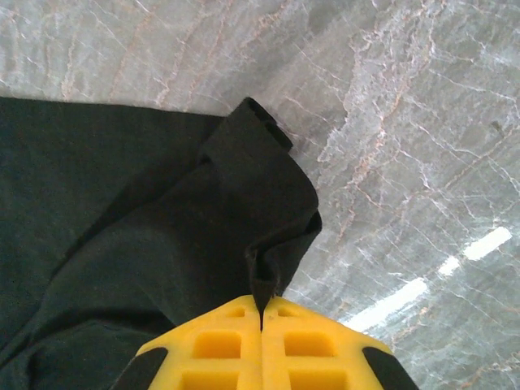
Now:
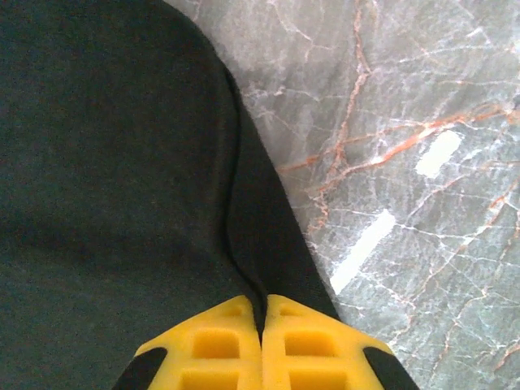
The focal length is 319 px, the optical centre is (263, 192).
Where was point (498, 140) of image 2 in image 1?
out of view
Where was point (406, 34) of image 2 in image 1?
out of view
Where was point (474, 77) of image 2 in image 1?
out of view
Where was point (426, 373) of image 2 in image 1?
out of view
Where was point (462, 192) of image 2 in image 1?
out of view
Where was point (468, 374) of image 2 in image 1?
out of view
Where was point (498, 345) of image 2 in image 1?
out of view
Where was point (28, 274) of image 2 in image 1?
hidden
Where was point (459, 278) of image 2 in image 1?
out of view
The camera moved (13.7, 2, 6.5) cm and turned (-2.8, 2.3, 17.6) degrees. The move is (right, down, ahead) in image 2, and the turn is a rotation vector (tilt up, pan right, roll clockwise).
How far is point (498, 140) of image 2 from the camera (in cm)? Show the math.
In image 1: out of view, so can't triangulate
Depth by eye ≈ 10.4 cm
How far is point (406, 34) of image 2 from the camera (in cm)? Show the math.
In image 1: out of view, so can't triangulate
Depth by eye ≈ 9.8 cm
